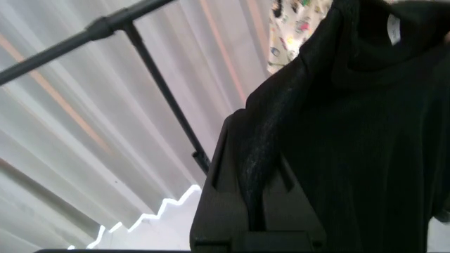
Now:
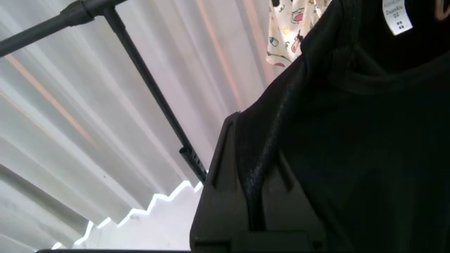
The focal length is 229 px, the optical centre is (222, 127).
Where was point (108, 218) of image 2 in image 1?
[119, 223]
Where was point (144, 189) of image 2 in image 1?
[154, 194]
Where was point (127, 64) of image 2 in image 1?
[138, 72]
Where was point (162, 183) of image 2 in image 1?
[171, 188]
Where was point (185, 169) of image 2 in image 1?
[196, 173]
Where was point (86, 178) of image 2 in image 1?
[98, 183]
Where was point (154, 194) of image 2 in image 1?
[164, 198]
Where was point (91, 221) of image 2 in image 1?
[102, 226]
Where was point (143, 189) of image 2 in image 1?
[153, 194]
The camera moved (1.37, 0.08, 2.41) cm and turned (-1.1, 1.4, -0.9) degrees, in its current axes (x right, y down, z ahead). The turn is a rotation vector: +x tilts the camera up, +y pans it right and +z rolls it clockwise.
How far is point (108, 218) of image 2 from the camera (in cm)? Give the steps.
In image 1: (119, 223)
Lens distortion: small
Corrected for the turn = (119, 223) rotated by (1.1, -1.4, 0.9) degrees = (112, 217)
Disparity in x = 112 - 108 = 4 px, too small to triangulate
Depth ≈ 145.3 cm
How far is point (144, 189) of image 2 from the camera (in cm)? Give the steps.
In image 1: (154, 194)
Lens distortion: small
Corrected for the turn = (154, 194) rotated by (1.1, -1.4, 0.9) degrees = (147, 189)
Disparity in x = 147 - 144 = 3 px, too small to triangulate
Depth ≈ 141.1 cm
